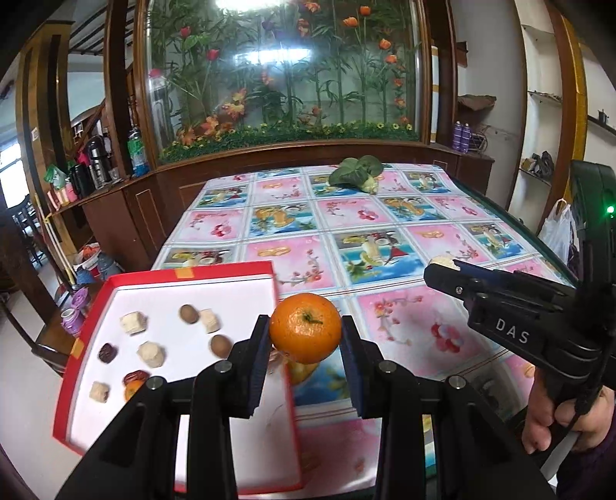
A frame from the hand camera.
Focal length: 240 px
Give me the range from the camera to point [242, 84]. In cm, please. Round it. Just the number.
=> 105
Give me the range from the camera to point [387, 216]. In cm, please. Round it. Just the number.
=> 45
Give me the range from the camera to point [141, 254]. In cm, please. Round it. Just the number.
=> 133
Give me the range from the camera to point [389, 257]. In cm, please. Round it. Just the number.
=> 35
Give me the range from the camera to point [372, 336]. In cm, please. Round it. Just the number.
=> 24
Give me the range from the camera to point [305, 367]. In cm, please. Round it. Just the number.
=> 21
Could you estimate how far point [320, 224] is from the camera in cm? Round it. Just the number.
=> 44
